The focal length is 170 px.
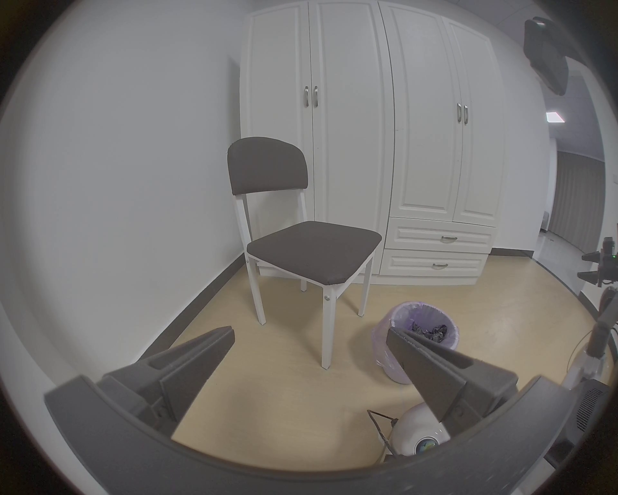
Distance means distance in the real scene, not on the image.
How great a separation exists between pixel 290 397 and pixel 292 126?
114.7cm

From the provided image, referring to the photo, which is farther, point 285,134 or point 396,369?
point 285,134

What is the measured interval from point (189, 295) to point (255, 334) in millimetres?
414

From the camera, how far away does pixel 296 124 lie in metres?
0.709

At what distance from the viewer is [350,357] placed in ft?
1.923

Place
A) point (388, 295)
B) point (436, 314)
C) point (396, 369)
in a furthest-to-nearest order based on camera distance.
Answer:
point (388, 295), point (436, 314), point (396, 369)

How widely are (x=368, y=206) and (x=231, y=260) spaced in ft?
3.183

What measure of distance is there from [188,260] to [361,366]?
939 mm

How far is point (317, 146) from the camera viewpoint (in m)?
0.742

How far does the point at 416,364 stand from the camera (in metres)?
0.061

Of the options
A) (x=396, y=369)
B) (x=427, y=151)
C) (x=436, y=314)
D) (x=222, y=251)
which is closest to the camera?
(x=396, y=369)

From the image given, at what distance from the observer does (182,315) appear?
0.684 meters

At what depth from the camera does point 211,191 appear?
88.3cm

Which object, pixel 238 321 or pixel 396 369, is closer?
pixel 396 369

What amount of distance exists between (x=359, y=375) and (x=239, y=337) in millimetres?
540

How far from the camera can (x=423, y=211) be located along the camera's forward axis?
774mm

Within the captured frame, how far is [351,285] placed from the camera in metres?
1.034

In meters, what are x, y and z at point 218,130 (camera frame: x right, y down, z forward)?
(-0.573, -0.746, 0.835)

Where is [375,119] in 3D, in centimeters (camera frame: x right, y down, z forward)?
(31.6, -61.4, 63.9)

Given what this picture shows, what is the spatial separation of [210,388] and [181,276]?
53.2cm

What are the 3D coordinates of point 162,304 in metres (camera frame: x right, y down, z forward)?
(-0.664, 0.252, 0.577)

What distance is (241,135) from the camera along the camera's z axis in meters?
0.767

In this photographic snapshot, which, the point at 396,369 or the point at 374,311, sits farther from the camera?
the point at 374,311
